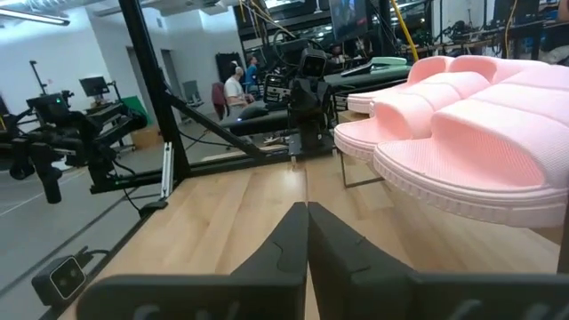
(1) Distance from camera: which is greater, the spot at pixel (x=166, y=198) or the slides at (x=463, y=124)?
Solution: The spot at pixel (x=166, y=198)
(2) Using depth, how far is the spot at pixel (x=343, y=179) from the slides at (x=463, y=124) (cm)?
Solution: 42.3 centimetres
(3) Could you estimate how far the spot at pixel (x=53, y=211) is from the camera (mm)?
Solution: 3197 millimetres
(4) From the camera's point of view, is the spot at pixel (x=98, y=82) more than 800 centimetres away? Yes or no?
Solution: No
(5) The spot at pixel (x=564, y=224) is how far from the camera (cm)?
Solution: 13.4 centimetres
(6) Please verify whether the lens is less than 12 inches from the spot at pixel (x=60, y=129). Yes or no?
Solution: No
